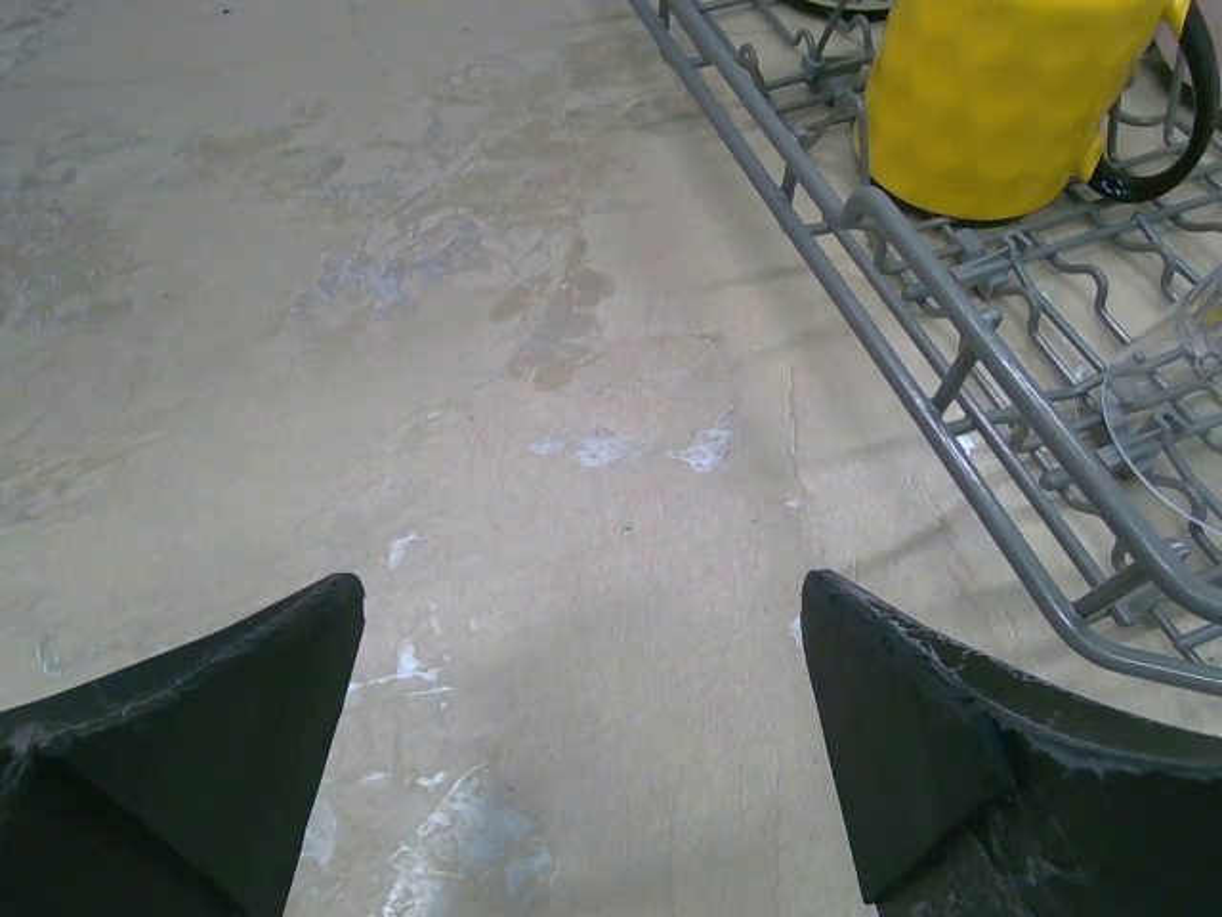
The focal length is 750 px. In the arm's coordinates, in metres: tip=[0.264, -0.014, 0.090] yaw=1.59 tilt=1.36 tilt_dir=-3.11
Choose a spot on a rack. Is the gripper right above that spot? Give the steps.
Rack: pixel (955, 365)
Where the gripper would land: (603, 687)
Offset right in the image ~ 0.086 m
Offset up in the image ~ 0.051 m
Image right, in the arm's axes = (cos(yaw), sin(yaw)) = (cos(1.59), sin(1.59)) = (-0.019, 1.000)
Image up, in the arm's axes = (-sin(yaw), cos(yaw)) = (-1.000, -0.019)
Move = offset right * image right + offset up * image up = 0.086 * (-0.019, 1.000) + 0.051 * (-1.000, -0.019) = (-0.053, 0.085) m
Target = tip + move = (0.264, -0.014) + (-0.053, 0.085) = (0.211, 0.071) m
Distance to move = sqrt((-0.053)**2 + 0.085**2) = 0.100 m
Lined up (within 0.02 m)? 0.100 >= 0.02, so no
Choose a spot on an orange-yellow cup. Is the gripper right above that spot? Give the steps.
Orange-yellow cup: pixel (1003, 98)
Where the gripper would land: (603, 687)
Offset right in the image ~ 0.136 m
Offset up in the image ~ 0.176 m
Image right, in the arm's axes = (cos(yaw), sin(yaw)) = (cos(1.59), sin(1.59)) = (-0.019, 1.000)
Image up, in the arm's axes = (-sin(yaw), cos(yaw)) = (-1.000, -0.019)
Move = offset right * image right + offset up * image up = 0.136 * (-0.019, 1.000) + 0.176 * (-1.000, -0.019) = (-0.179, 0.133) m
Target = tip + move = (0.264, -0.014) + (-0.179, 0.133) = (0.085, 0.119) m
Distance to move = sqrt((-0.179)**2 + 0.133**2) = 0.223 m
Lined up (within 0.02 m)? 0.223 >= 0.02, so no
